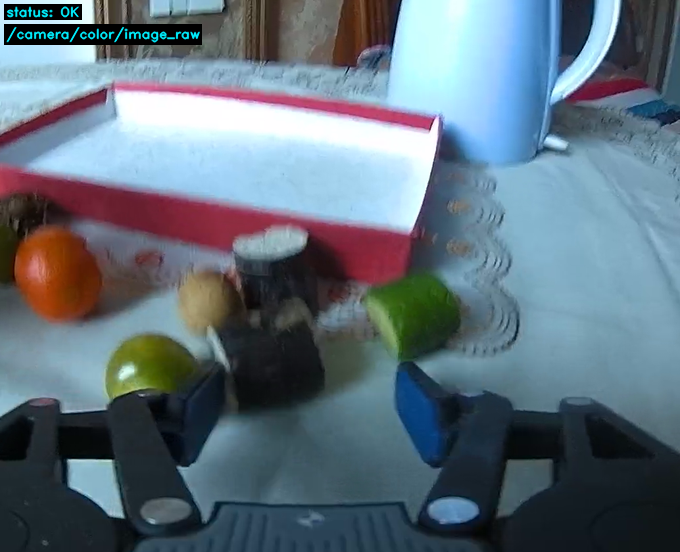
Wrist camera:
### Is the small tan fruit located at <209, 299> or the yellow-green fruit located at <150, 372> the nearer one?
the yellow-green fruit

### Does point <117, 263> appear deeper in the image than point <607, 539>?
yes

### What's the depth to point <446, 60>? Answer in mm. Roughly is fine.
roughly 371 millimeters

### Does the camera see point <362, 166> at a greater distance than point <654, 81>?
no

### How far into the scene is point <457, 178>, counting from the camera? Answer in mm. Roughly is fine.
roughly 361 millimeters

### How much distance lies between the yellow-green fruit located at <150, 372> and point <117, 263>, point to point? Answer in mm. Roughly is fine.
roughly 115 millimeters

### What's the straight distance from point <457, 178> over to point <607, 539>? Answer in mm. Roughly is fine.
roughly 335 millimeters

